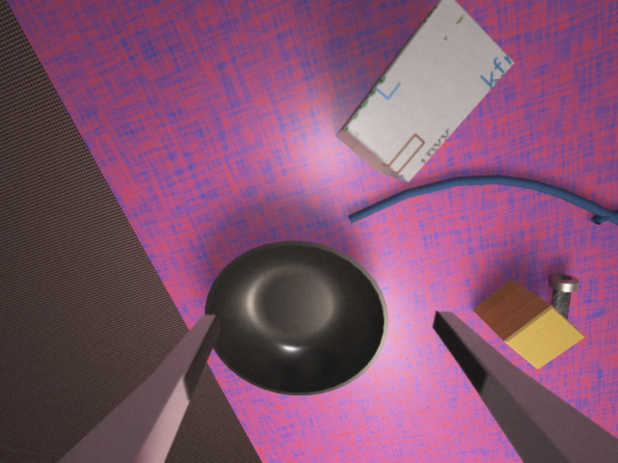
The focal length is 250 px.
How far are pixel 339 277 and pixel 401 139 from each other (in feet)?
0.359

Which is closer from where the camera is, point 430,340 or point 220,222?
point 220,222

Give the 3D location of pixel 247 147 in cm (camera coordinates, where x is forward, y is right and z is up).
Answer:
(16.7, -4.2, 5.8)

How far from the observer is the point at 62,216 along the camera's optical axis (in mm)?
1025

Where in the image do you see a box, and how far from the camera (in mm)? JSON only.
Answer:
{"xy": [425, 92], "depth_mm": 105}

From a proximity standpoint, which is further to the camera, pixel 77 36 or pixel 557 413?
pixel 77 36

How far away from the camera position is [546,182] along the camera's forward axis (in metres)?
0.169

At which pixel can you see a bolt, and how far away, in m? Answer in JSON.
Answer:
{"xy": [562, 290], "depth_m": 0.178}

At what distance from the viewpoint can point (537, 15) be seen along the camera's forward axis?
14.1 cm

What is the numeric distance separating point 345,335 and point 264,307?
0.230 ft

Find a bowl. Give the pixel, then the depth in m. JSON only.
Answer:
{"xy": [297, 317], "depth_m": 0.203}

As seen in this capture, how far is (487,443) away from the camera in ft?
0.808

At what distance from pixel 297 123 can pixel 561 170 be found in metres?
0.181

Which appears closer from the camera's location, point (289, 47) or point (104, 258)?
point (289, 47)

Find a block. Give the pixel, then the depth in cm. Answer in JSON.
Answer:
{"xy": [527, 323], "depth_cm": 16.1}

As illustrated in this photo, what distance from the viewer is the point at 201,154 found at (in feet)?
0.557

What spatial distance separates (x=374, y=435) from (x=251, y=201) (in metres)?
0.262

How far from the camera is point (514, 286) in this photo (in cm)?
18.4

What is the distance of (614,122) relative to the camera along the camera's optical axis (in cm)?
15.6

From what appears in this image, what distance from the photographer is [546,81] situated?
0.494ft

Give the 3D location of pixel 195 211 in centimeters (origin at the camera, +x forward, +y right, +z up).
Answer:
(18.2, -8.4, 1.5)
